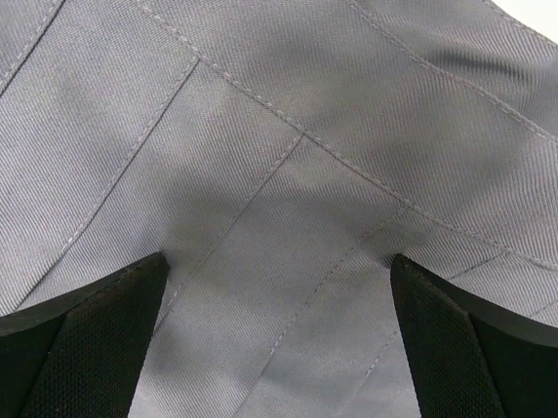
<question>depth of the point at (310,260)
Tell me briefly.</question>
<answer>Roughly 5.7 inches from the viewpoint.</answer>
<question>How far off is the point at (94,327) from the point at (225,402)? Tell me briefly.</question>
<answer>~3.9 inches</answer>
<question>Determine whether the point at (94,327) is located at a distance greater than 2 inches from the camera. Return a boolean.</question>
<answer>true</answer>
<question>Work out how far the point at (199,248) is from the point at (310,260). Tell me briefly.</question>
<answer>Somewhere around 1.6 inches.</answer>
<question>between the point at (199,248) and the point at (225,402) which is further from camera
Tell me briefly.</question>
<answer>The point at (225,402) lies farther out.</answer>
<question>I'm checking: the point at (80,166) further than 3 inches from the camera? Return a boolean.</question>
<answer>true</answer>
<question>What's the length of the vector from the point at (359,181) to the point at (477,211)? Tell me briefly.</question>
<answer>Around 1.9 inches.</answer>
